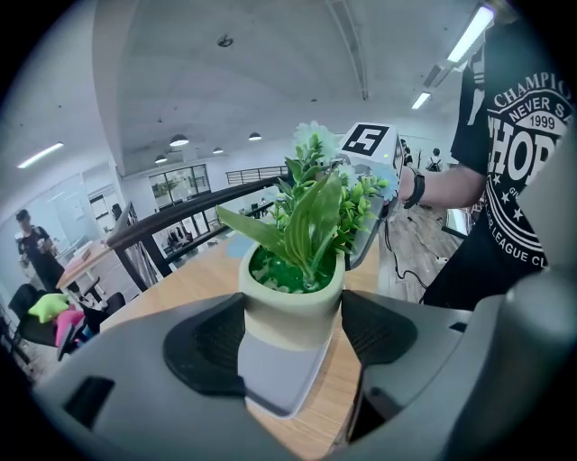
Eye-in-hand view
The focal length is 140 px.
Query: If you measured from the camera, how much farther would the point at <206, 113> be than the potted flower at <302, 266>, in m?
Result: 3.29
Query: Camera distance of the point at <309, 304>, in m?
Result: 0.07
